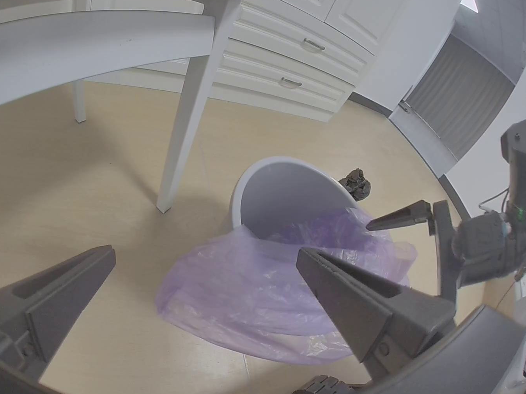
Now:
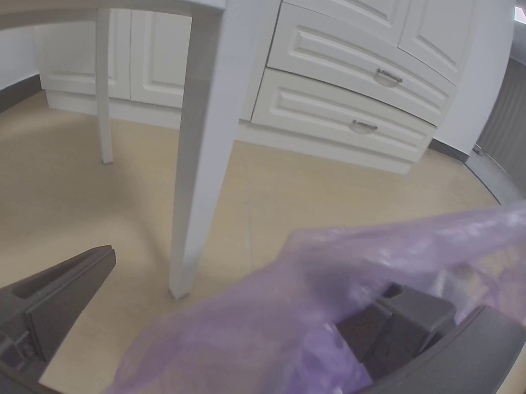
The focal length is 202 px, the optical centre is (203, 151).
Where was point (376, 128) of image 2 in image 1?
[301, 85]
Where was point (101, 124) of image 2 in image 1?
[76, 89]
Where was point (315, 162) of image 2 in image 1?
[250, 110]
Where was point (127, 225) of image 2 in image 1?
[113, 169]
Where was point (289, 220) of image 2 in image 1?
[231, 154]
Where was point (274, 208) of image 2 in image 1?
[220, 146]
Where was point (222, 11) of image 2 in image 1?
[207, 56]
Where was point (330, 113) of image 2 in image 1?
[263, 71]
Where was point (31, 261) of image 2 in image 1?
[43, 213]
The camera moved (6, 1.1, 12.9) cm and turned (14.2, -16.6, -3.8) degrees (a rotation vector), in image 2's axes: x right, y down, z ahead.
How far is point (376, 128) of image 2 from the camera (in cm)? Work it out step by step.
In image 1: (301, 85)
Lens distortion: too large to triangulate
Depth ≈ 56.8 cm
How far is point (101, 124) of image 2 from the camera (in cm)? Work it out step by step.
In image 1: (76, 89)
Lens distortion: too large to triangulate
Depth ≈ 43.1 cm
